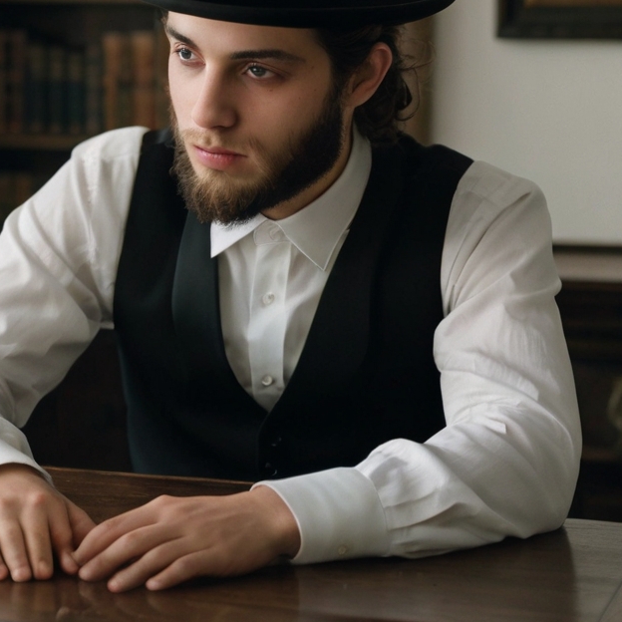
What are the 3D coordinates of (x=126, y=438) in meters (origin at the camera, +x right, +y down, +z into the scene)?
(-0.42, 0.29, 3.11)

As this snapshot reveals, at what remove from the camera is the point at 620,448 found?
2.87 metres

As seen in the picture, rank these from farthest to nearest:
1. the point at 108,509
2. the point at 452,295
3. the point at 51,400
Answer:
the point at 51,400, the point at 452,295, the point at 108,509

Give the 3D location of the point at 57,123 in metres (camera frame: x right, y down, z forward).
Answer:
(-0.65, -0.48, 3.48)

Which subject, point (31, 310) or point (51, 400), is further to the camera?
point (51, 400)

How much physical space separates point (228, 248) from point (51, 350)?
11.7 inches

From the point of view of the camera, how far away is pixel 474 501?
1.46 meters

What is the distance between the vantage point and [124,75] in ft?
11.2

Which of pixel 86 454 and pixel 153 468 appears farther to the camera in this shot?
pixel 86 454

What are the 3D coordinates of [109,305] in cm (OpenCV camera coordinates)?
(-31, -1, 206)

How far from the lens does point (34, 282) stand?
1962mm

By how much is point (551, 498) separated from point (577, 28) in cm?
192

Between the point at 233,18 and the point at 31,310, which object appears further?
the point at 31,310

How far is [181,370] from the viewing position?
6.44ft

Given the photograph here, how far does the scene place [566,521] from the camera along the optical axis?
62.9 inches

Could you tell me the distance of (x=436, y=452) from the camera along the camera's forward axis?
152 centimetres

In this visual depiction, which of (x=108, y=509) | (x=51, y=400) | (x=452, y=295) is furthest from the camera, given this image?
(x=51, y=400)

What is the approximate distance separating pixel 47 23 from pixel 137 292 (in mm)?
1876

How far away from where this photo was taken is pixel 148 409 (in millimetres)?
2069

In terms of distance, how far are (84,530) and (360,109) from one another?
95cm

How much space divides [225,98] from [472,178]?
43 centimetres

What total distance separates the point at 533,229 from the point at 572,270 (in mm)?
1103

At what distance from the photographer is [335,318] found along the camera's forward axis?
6.19 feet
